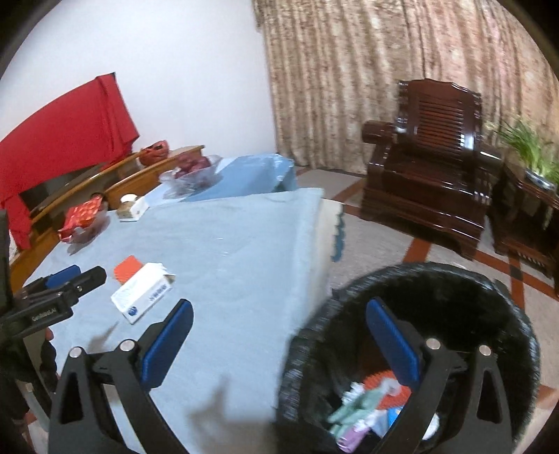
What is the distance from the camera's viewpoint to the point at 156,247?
459mm

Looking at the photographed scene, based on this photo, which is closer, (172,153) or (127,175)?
(127,175)

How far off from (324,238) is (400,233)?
3.214ft

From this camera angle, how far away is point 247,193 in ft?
2.350

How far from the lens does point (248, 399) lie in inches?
6.93

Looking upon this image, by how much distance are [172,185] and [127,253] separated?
349 mm

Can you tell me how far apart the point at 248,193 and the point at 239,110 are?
5.835 ft

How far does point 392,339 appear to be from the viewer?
0.246ft

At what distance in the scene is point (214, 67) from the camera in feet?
5.136

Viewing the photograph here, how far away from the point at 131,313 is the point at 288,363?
0.851 feet

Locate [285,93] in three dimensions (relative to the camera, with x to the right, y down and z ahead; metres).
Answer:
(0.063, -1.682, 2.083)

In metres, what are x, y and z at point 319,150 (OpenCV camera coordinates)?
(0.443, -0.966, 2.213)

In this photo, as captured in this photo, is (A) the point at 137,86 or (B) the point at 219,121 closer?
(A) the point at 137,86

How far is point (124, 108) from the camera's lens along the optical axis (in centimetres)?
97.6

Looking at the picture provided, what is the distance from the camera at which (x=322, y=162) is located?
7.461 ft

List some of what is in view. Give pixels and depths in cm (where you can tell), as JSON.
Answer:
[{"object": "plant", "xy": [531, 146]}, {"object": "black-lined bin", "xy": [454, 290], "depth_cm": 22.5}]

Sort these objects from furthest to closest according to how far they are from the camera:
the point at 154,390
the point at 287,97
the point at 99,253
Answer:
the point at 287,97 → the point at 99,253 → the point at 154,390

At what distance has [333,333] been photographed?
226 mm
